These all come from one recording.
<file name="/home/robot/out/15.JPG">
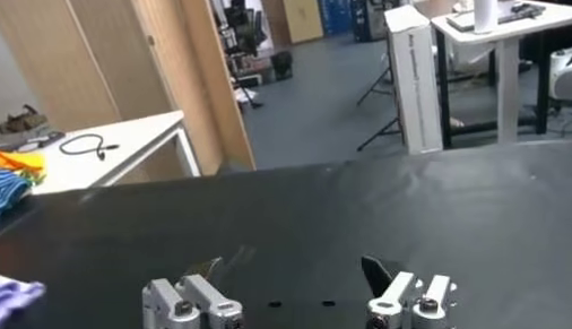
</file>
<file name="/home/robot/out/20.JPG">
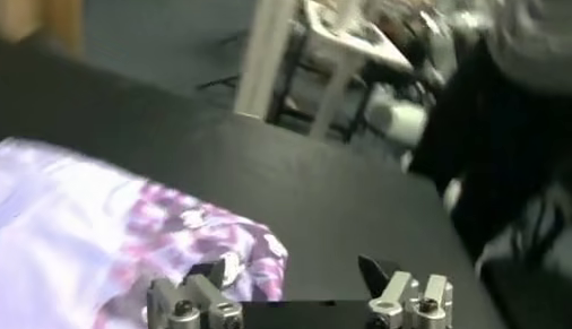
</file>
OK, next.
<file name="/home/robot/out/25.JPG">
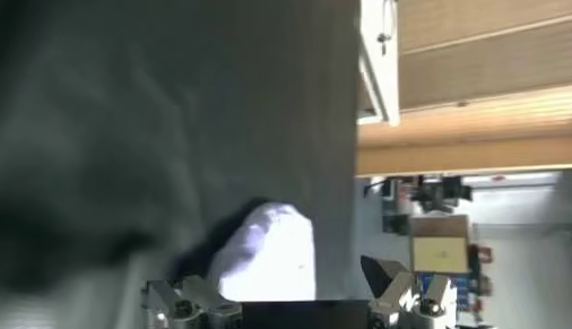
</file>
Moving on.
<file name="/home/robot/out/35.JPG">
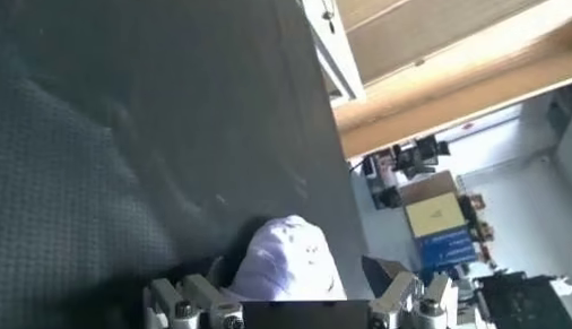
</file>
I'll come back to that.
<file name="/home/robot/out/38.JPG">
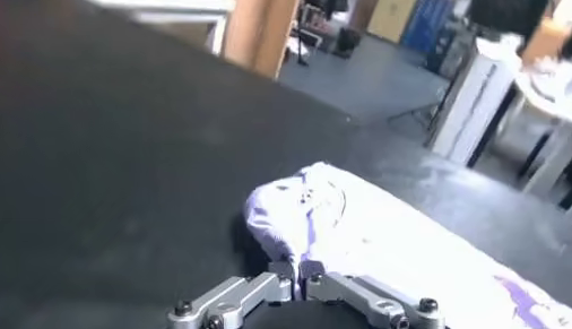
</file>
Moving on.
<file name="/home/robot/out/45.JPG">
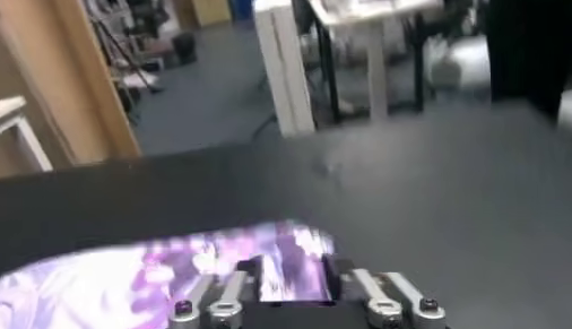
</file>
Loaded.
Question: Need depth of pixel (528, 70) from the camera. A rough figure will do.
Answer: Maybe 0.9 metres.

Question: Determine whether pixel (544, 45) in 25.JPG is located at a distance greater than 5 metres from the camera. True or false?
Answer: false

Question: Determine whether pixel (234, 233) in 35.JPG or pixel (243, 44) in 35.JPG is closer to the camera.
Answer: Going with pixel (234, 233) in 35.JPG.

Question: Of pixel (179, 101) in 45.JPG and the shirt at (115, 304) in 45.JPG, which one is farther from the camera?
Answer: Pixel (179, 101) in 45.JPG is deeper.

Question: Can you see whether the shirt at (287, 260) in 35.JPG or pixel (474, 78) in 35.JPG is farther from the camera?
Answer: Pixel (474, 78) in 35.JPG is deeper.

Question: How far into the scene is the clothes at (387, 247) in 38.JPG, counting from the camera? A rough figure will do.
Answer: I'd say 0.3 metres.

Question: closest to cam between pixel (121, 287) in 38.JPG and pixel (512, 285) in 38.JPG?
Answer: The closer one is pixel (121, 287) in 38.JPG.

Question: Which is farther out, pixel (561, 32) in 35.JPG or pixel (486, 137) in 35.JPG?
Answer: Pixel (486, 137) in 35.JPG, by depth.

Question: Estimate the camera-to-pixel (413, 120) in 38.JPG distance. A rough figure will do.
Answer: 3.6 metres from the camera.

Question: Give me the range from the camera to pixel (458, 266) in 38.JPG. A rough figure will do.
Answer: Approximately 0.3 metres.

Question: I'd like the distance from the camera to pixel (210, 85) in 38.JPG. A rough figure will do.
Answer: Approximately 0.5 metres.

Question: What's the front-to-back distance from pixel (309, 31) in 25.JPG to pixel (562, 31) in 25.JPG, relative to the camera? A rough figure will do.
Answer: 1.5 metres more distance.

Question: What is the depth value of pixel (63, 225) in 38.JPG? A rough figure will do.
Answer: Pixel (63, 225) in 38.JPG sits about 0.2 metres away.

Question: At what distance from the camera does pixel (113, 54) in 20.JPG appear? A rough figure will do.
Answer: It's roughly 2.5 metres from the lens.

